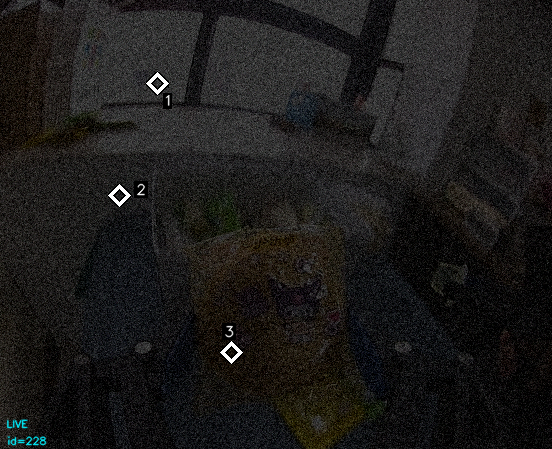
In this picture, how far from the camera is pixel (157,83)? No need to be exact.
Its depth is about 28 inches.
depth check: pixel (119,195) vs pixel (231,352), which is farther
Pixel (119,195) sits farther back.
